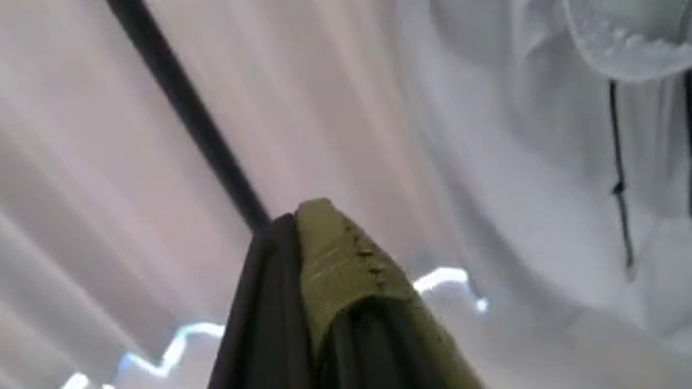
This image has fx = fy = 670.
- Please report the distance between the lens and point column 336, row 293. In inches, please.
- roughly 3 in
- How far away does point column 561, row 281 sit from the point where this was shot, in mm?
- roughly 697 mm
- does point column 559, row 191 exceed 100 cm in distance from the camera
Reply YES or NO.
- NO
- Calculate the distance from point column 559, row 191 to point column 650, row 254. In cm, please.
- roughly 9 cm
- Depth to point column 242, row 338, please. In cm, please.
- roughly 8 cm
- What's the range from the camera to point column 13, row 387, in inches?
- roughly 61 in
